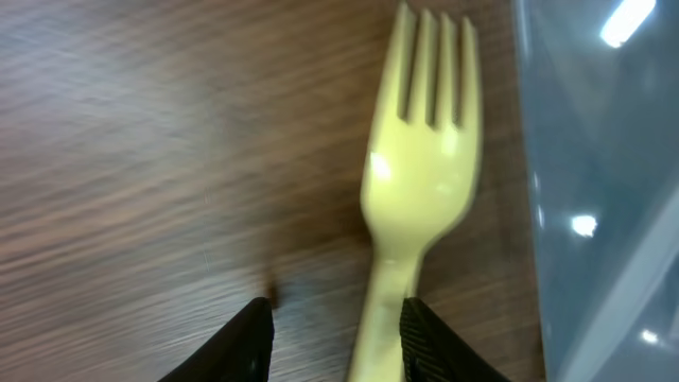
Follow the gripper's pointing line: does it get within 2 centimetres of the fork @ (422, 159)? no
